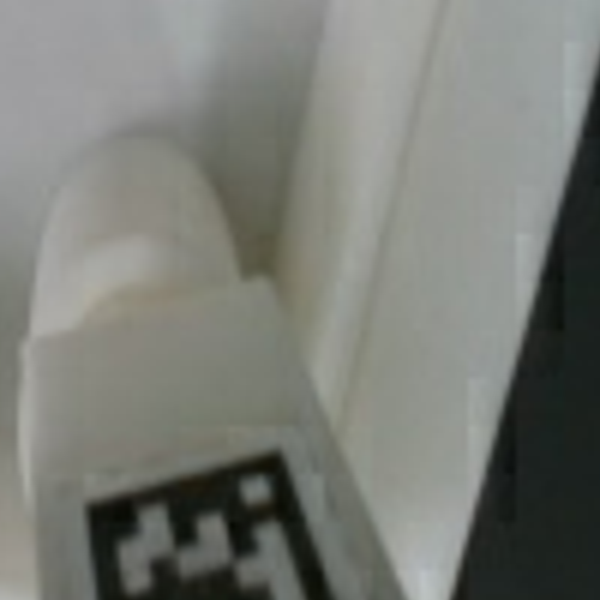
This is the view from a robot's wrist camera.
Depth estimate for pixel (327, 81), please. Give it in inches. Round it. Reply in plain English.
The distance between the camera and pixel (327, 81) comes out to 5 inches.
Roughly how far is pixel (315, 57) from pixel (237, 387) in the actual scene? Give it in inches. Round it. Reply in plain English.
Going straight from pixel (315, 57) to pixel (237, 387) covers 2 inches.
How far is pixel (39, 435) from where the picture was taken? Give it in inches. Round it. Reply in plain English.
The z-distance from the camera to pixel (39, 435) is 4 inches.
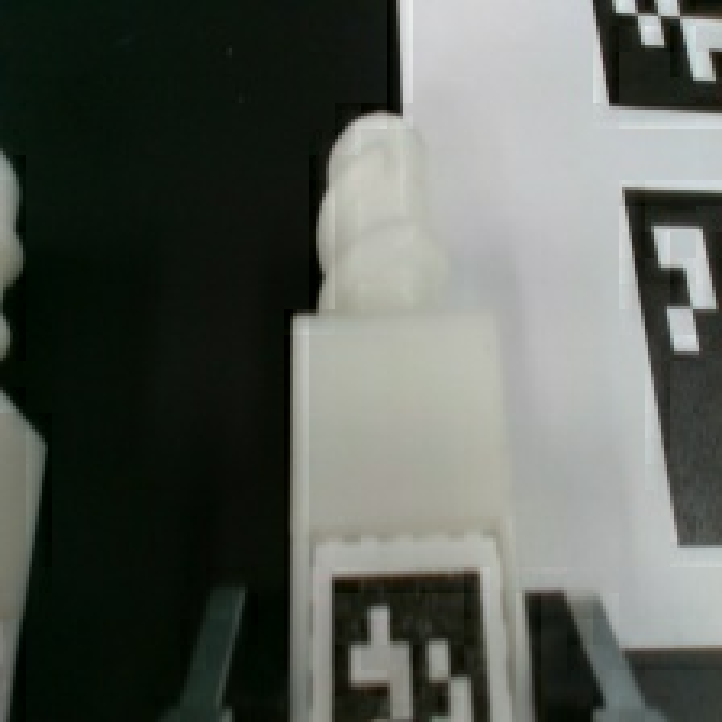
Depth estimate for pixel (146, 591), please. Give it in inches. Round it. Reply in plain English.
The distance between the camera and pixel (146, 591) comes out to 4 inches.
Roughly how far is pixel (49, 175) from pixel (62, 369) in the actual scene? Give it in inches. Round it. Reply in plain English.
Going straight from pixel (49, 175) to pixel (62, 369) covers 1 inch.
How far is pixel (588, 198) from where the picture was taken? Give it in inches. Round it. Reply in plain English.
The z-distance from the camera to pixel (588, 198) is 5 inches.
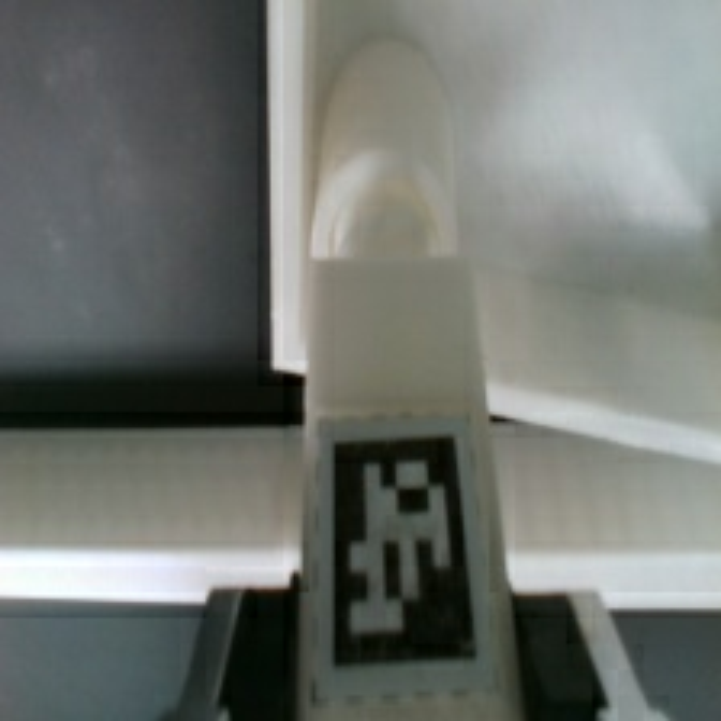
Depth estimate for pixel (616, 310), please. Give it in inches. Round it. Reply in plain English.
The distance between the camera and pixel (616, 310) comes out to 6 inches.
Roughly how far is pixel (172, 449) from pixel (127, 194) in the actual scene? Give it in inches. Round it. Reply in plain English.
Going straight from pixel (172, 449) to pixel (127, 194) covers 2 inches.
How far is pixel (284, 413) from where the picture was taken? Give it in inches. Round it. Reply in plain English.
The z-distance from the camera to pixel (284, 413) is 7 inches.
